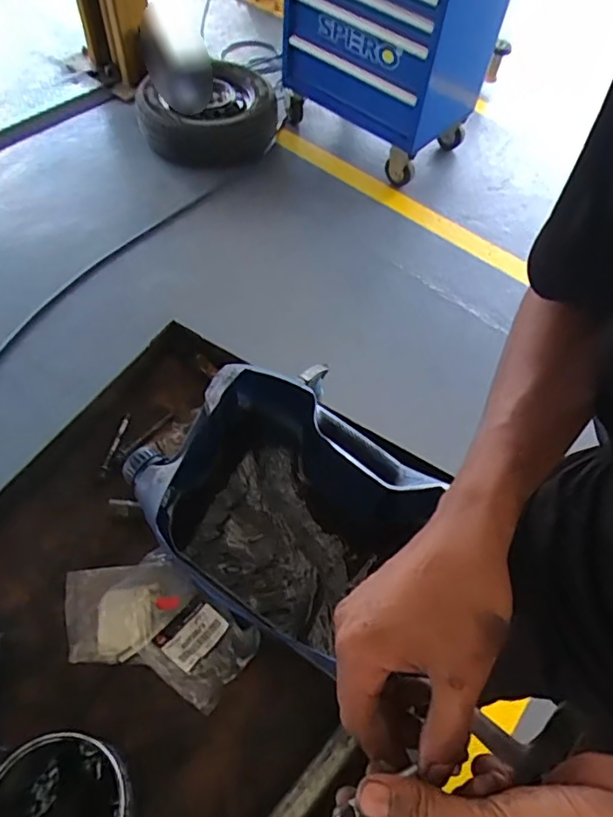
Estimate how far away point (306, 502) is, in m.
0.51
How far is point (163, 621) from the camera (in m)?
0.52
